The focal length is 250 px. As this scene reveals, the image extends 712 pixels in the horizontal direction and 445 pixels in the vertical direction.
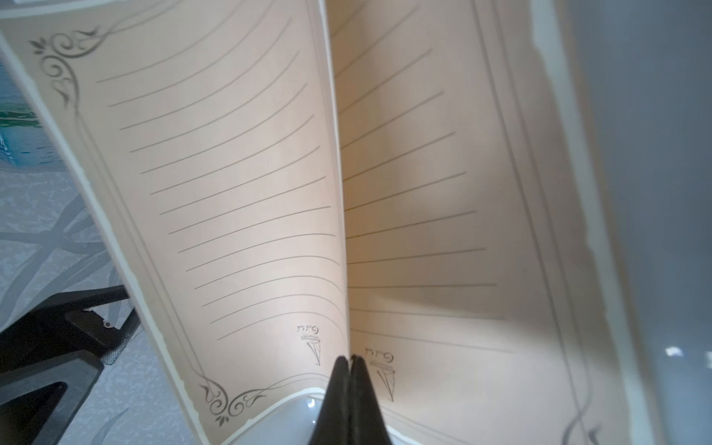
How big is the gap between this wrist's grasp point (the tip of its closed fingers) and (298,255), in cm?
6.3

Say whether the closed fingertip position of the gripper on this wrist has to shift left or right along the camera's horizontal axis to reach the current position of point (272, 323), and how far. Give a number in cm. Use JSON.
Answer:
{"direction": "left", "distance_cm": 5.0}

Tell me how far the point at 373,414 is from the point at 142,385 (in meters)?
0.784

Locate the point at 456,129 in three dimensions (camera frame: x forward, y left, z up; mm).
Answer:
(71, -31, 25)

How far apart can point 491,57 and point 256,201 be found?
11.9 cm

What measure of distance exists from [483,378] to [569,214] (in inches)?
2.63

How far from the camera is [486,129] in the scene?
0.066 meters

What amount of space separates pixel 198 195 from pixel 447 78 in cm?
13.9

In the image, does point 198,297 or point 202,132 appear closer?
point 202,132

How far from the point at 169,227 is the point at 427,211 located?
0.486 feet

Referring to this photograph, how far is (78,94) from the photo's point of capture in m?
0.129

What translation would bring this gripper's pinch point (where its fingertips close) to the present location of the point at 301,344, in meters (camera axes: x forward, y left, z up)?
(0.069, 0.031, -0.023)

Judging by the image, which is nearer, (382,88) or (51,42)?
(382,88)

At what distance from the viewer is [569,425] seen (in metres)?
0.078

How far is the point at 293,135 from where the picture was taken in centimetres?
11.5

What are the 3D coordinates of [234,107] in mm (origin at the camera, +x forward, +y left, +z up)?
(126, 57, 55)

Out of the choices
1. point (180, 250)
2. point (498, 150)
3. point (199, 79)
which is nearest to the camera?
point (498, 150)

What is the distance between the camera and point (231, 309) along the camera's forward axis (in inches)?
6.31

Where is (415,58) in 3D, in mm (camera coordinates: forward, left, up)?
(72, -19, 44)

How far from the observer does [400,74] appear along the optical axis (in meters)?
0.076

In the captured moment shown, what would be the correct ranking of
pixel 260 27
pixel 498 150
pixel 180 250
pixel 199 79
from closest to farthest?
pixel 498 150, pixel 260 27, pixel 199 79, pixel 180 250

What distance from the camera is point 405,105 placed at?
7.8cm

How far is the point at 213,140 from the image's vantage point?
13.6 centimetres

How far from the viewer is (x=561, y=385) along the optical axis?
0.076 metres

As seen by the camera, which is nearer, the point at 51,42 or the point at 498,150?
the point at 498,150

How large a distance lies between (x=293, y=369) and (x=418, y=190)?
0.486 ft

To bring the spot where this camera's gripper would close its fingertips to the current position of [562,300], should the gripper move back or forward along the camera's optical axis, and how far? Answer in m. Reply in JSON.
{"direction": "back", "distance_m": 0.027}
